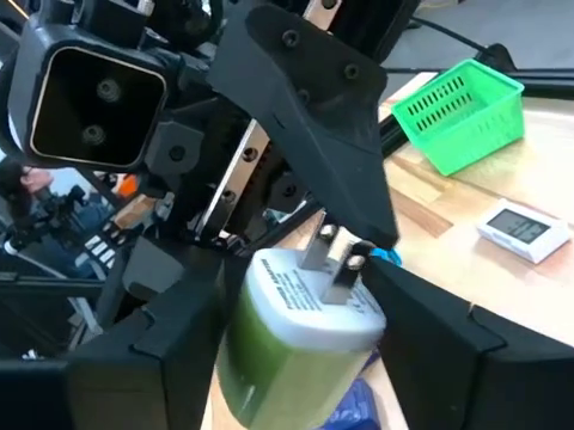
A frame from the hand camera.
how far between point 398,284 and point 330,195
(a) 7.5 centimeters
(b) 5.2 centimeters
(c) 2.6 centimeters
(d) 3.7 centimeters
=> c
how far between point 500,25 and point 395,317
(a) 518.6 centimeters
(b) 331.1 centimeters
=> b
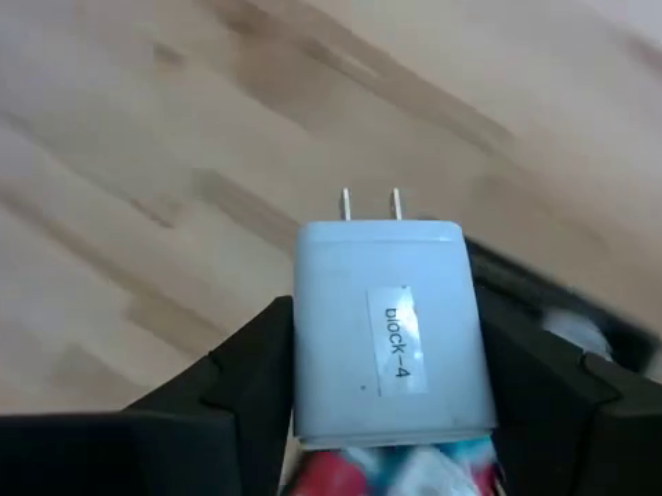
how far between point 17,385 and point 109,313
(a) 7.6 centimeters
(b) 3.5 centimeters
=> a
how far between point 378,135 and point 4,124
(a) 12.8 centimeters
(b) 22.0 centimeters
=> b
